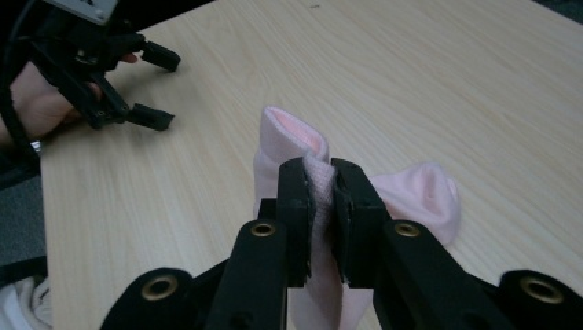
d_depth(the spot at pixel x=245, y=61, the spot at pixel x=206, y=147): 0.064m.
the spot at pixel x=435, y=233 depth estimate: 0.230m.
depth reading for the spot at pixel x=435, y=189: 0.244m.
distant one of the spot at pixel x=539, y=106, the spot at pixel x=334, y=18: The spot at pixel x=334, y=18.
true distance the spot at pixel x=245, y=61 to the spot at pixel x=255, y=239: 0.337m.
